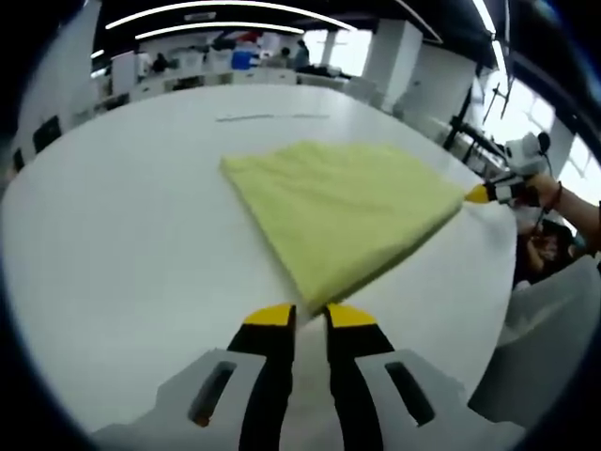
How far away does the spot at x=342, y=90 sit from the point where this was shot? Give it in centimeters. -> about 222 cm
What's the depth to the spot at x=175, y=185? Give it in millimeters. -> about 190 mm
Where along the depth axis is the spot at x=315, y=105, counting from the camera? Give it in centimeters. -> about 56 cm
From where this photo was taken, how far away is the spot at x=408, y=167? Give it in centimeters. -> about 33 cm
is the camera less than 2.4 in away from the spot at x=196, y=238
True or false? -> false
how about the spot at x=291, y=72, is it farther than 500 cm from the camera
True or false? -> false
